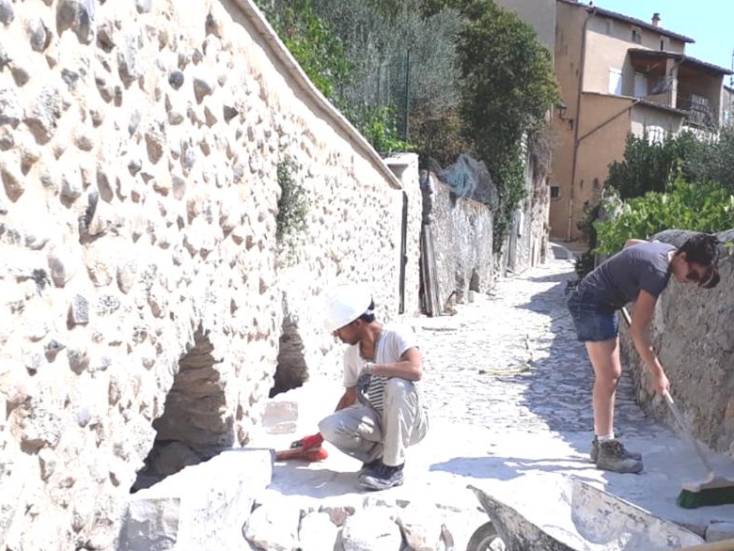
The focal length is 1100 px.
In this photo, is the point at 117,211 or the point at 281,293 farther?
the point at 281,293

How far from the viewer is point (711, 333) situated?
7.79 meters

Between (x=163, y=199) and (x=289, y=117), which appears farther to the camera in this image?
(x=289, y=117)

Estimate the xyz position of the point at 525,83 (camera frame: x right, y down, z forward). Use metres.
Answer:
(3.16, -3.82, 21.72)

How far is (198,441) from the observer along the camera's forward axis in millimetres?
6388

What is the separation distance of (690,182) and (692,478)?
1214 cm

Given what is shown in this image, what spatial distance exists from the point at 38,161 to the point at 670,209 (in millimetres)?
11065

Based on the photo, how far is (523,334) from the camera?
49.1 ft

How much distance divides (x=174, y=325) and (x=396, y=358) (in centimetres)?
169

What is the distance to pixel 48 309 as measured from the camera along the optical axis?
3.72 m

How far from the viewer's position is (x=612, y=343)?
7.47 metres

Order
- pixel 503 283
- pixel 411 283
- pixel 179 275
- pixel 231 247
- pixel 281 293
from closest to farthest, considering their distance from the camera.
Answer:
1. pixel 179 275
2. pixel 231 247
3. pixel 281 293
4. pixel 411 283
5. pixel 503 283

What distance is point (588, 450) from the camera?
7716mm

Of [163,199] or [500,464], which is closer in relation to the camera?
[163,199]

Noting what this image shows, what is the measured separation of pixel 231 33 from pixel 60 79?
2.35 meters

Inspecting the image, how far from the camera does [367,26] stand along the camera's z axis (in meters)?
16.4

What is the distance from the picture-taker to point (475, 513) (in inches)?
231

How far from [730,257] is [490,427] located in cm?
225

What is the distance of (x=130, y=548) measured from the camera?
467 centimetres

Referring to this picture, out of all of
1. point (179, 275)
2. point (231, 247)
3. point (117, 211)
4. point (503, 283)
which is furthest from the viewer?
point (503, 283)

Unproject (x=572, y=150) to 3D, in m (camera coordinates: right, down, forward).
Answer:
(6.65, -4.02, 35.18)

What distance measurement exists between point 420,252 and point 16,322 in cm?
1221

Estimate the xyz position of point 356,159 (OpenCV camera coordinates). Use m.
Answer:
(-0.09, -1.13, 10.71)
